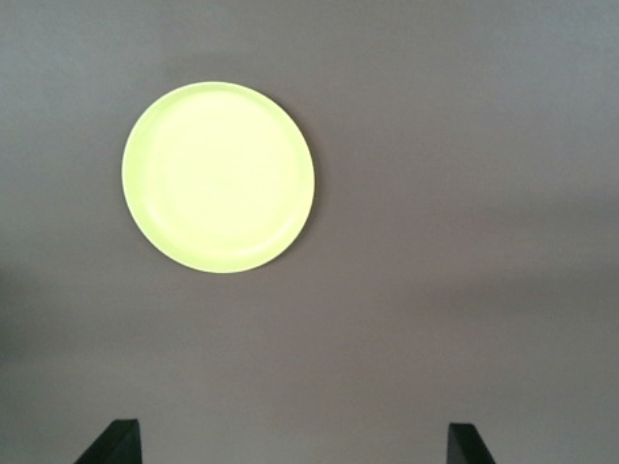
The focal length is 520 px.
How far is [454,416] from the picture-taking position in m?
0.570

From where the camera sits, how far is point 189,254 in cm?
53.1

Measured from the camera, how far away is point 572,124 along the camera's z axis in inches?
19.54

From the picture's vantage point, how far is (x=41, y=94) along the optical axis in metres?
0.512

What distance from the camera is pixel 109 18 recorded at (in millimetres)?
494

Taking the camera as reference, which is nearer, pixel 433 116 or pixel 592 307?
pixel 433 116

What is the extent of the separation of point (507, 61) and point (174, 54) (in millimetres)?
315

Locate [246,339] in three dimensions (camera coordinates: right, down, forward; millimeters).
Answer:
(-67, 116, 559)

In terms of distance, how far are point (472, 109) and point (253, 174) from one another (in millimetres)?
221

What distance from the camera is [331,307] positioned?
1.795 ft

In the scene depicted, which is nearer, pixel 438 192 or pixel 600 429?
pixel 438 192

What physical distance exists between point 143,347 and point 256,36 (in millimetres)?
341

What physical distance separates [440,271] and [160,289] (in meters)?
0.292

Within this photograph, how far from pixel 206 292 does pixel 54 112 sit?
9.01 inches

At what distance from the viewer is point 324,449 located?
0.586 metres

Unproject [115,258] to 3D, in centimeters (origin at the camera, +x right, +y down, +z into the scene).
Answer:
(-20.0, 2.8, 54.5)

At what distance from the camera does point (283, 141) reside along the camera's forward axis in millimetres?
503

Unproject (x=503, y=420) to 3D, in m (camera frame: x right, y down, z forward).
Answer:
(0.219, 0.212, 0.569)

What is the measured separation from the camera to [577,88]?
489 mm

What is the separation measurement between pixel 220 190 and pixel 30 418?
0.346 m

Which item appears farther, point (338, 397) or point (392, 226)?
point (338, 397)
